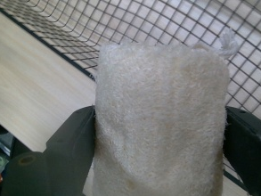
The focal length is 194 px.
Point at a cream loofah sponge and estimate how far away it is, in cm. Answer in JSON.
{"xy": [159, 129], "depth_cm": 7.6}
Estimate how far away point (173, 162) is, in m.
0.08
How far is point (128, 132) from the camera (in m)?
0.08
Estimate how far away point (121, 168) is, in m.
0.08
